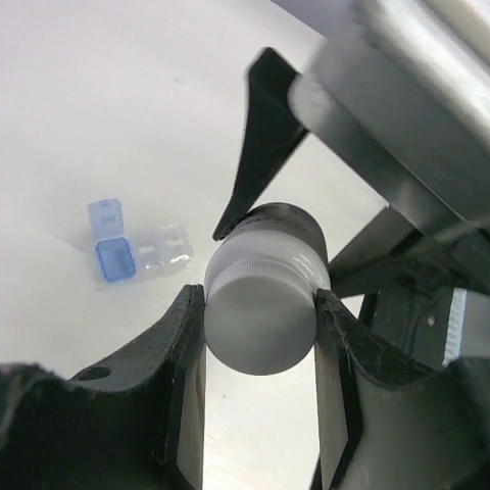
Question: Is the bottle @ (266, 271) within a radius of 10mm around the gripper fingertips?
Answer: No.

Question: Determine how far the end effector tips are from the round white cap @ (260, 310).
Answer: approx 18mm

